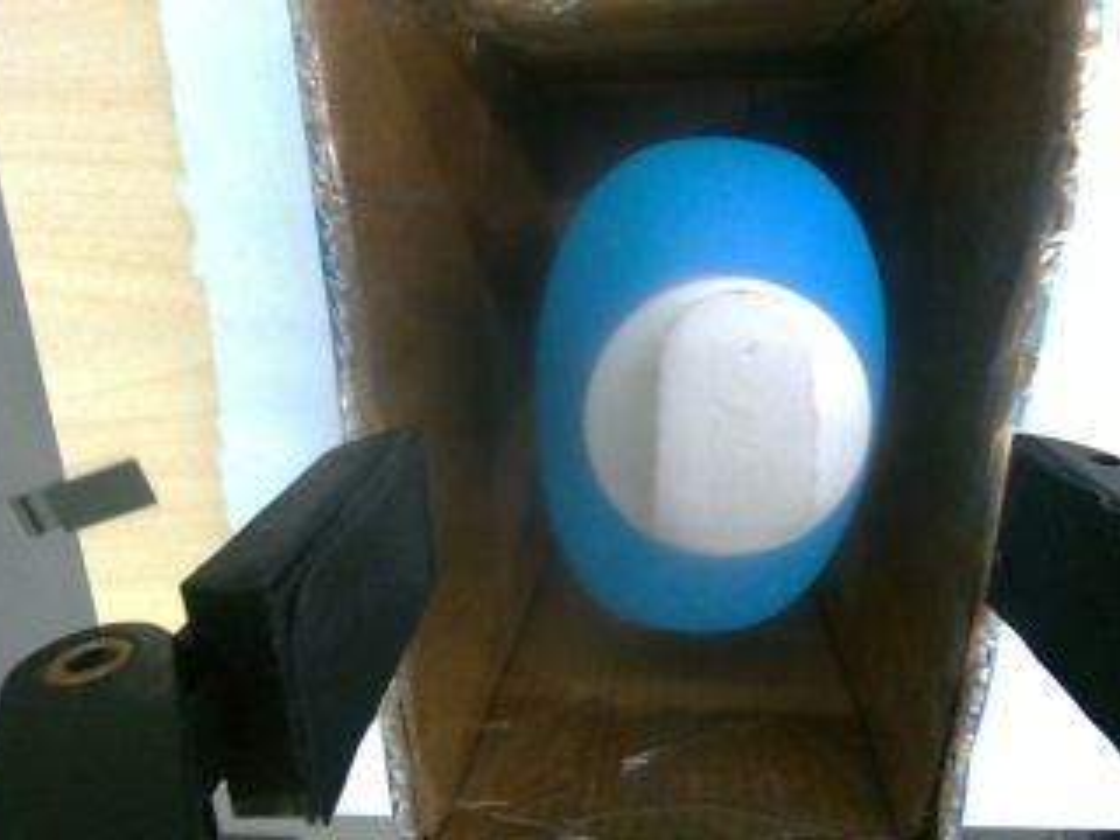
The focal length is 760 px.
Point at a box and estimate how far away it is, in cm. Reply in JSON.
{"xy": [586, 726], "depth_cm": 17.6}
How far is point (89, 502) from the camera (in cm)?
32.3
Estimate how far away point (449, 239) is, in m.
0.151
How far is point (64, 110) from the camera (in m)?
0.279
